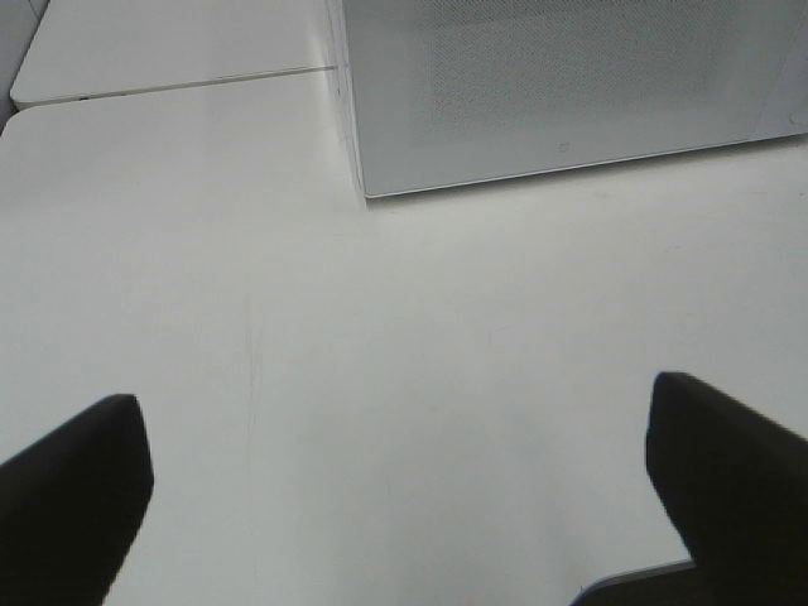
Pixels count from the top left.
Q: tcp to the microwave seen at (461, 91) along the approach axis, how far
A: Something like 375 mm.
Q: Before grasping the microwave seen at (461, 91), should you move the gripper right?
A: Yep.
